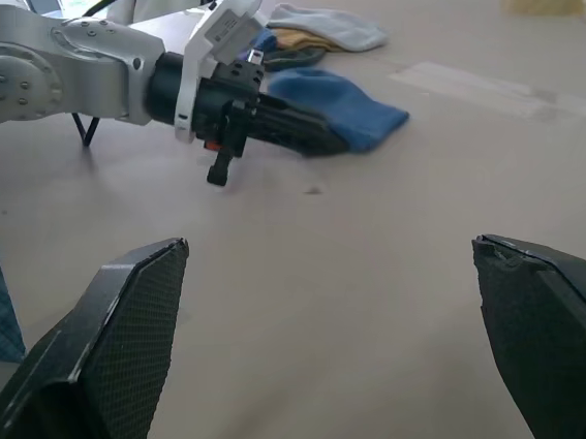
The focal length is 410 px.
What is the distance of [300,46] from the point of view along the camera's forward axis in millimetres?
458

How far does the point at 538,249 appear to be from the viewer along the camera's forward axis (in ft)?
0.265

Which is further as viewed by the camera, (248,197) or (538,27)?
(538,27)

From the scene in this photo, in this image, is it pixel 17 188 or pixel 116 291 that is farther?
pixel 17 188

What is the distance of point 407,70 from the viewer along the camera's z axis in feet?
1.321

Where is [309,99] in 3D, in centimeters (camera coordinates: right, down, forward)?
(1.4, -10.1, 34.2)

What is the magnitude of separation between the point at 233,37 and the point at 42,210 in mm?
178

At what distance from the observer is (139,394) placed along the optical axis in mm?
71

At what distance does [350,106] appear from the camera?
1.085 feet

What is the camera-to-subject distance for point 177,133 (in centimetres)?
28.1

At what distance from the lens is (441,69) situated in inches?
15.56

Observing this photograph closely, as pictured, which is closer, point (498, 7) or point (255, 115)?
point (255, 115)

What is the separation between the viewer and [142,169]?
0.311m

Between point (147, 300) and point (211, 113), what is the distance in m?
0.214

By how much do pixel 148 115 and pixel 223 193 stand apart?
3.19 inches

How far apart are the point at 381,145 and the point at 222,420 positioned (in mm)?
213

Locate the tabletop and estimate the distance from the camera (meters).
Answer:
(379, 188), 0.257 meters

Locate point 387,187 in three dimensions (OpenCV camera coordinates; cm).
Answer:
(5.9, -2.0, 25.7)
